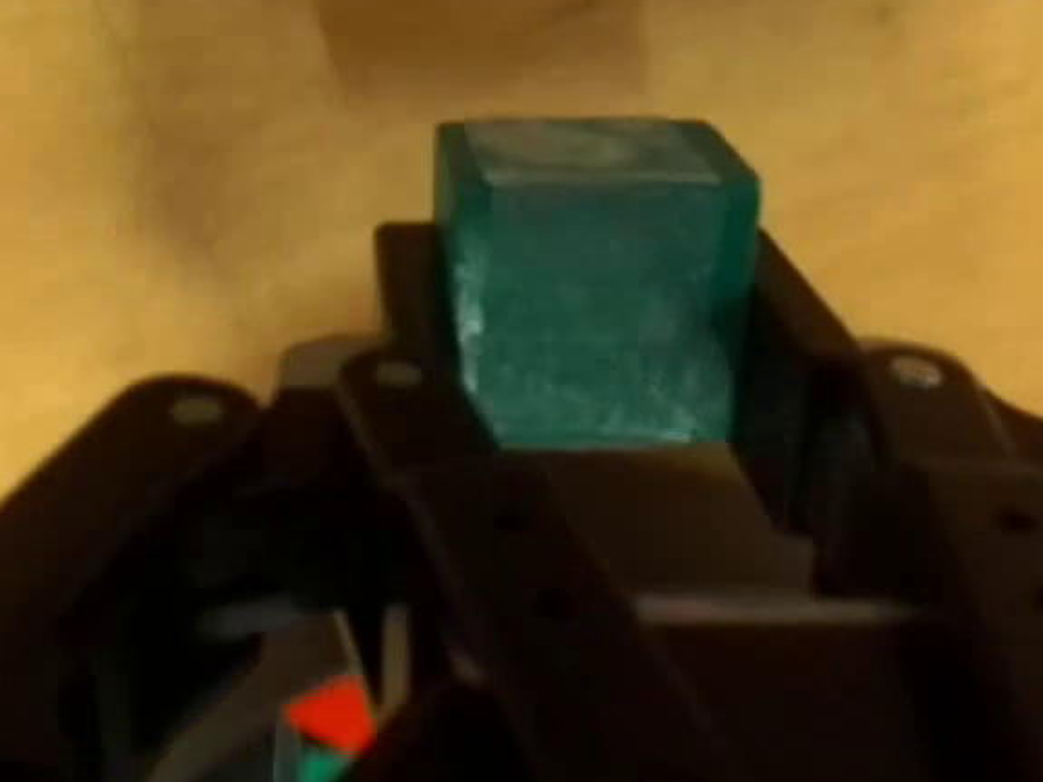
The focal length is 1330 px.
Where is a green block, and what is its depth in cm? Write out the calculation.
Pixel: (594, 207)
Edge pixels: (597, 120), (597, 445)
Apparent size = 445 - 120 = 325 px
True size: about 3.9 cm
Depth = focal length * true size / apparent size = 1330 * 3.9 / 325 = 16.0 cm
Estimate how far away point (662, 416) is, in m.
0.15
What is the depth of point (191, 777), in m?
0.23
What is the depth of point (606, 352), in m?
0.15
